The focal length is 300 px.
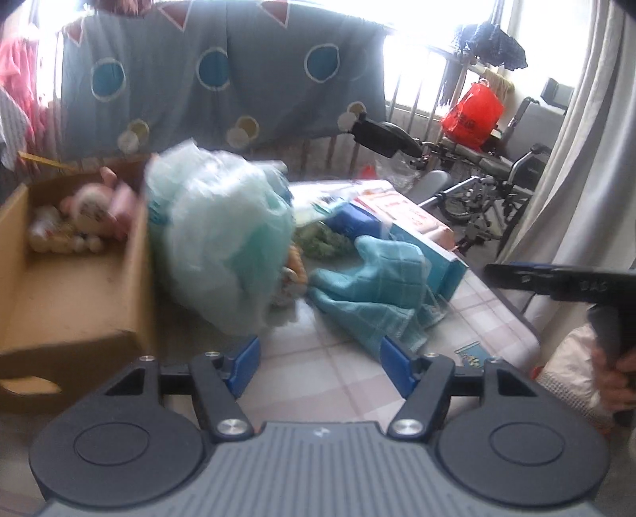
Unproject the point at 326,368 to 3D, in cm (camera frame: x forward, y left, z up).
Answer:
(32.5, -0.6, -10.7)

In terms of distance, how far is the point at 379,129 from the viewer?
1131mm

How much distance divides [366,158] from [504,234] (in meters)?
0.92

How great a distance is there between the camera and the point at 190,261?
0.866ft

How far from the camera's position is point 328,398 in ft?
0.97

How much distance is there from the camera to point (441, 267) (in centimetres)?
42.0

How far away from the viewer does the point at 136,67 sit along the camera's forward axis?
1.00 meters

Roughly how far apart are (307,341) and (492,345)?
28.2 centimetres

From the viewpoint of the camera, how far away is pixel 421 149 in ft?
3.96

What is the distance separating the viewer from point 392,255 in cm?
38.3

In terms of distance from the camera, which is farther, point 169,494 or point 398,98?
point 398,98

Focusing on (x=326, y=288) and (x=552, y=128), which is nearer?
(x=326, y=288)

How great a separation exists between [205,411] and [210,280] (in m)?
0.22

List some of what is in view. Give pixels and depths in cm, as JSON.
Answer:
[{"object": "plastic bag", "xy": [223, 239], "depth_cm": 26.5}, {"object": "cardboard box", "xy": [72, 302], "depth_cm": 30.3}]

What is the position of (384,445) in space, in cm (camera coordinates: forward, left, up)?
(5.5, -1.4, -3.7)

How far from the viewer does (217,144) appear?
141.4 cm

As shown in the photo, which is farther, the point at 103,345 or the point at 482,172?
the point at 482,172

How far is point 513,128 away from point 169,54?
197.1 centimetres
